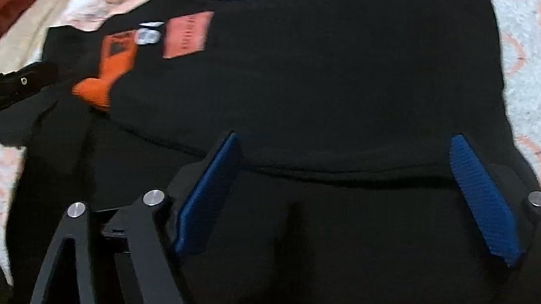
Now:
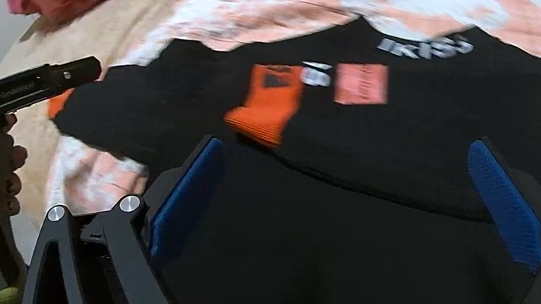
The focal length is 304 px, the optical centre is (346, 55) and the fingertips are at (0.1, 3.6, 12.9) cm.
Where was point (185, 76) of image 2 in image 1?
[62, 61]
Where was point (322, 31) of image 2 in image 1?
out of view
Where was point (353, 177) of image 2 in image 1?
[161, 131]
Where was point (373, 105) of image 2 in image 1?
[192, 54]
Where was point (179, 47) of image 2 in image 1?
[54, 34]
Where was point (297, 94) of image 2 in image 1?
[132, 56]
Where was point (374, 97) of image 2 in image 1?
[194, 46]
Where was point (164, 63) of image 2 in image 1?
[47, 54]
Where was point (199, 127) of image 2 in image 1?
[61, 105]
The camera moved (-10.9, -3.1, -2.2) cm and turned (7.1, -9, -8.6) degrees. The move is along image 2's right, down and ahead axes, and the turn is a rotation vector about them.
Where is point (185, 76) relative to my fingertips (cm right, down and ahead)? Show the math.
Match in image 1: (62, 61)
Lens distortion: too large to triangulate
Estimated depth ~ 28.5 cm
Right of the camera ~ -16.9 cm
Down from the camera ~ 2.1 cm
Offset = (right, down, depth) - fingertips = (-16.9, 2.1, 28.5) - (0.1, 3.6, 12.9) = (-17.0, -1.5, 15.6) cm
Is that point where the fingertips would close? no
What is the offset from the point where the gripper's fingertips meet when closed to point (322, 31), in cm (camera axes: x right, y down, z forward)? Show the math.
Match in image 1: out of view, so can't triangulate
Estimated depth ~ 33.1 cm
Right of the camera = (x - centre x) * depth / focal length = (322 - 346) * 33.1 / 304 = -2.6 cm
Down from the camera = (y - centre y) * depth / focal length = (31 - 55) * 33.1 / 304 = -2.6 cm
Offset = (right, down, depth) - fingertips = (-2.6, -2.6, 33.1) - (0.1, 3.6, 12.9) = (-2.7, -6.2, 20.2) cm
Is that point where the fingertips would close? no
